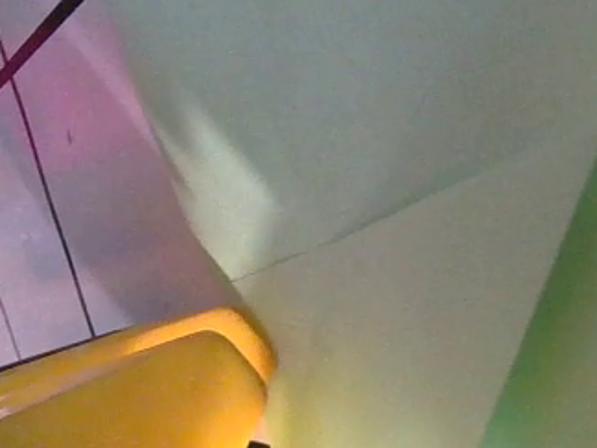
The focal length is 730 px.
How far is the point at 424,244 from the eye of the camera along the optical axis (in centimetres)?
9.4

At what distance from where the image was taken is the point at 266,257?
0.415 ft

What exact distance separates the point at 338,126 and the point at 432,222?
0.020m

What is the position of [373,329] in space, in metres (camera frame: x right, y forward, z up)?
(0.011, 0.107, -0.016)

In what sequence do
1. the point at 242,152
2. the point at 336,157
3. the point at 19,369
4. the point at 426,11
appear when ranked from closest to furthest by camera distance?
1. the point at 426,11
2. the point at 336,157
3. the point at 242,152
4. the point at 19,369

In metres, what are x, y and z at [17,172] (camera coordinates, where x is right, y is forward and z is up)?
(-0.083, 0.231, 0.015)

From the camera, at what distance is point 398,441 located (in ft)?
0.356

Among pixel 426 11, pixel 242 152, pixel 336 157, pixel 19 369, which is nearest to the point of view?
pixel 426 11

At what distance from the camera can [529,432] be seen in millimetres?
87

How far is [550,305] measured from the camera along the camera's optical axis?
7.9 cm

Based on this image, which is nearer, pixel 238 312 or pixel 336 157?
pixel 336 157

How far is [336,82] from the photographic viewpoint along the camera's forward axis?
10.0cm

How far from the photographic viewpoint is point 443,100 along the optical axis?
8.5 centimetres

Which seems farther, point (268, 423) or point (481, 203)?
point (268, 423)

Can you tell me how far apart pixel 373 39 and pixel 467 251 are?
2.9 cm

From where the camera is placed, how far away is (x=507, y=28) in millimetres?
75

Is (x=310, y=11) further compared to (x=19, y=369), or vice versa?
(x=19, y=369)

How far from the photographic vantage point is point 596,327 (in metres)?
0.075

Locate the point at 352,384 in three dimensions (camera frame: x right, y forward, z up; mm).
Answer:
(9, 115, -25)

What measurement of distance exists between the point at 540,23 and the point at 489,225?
2.4cm

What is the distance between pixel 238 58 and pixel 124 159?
0.056 m
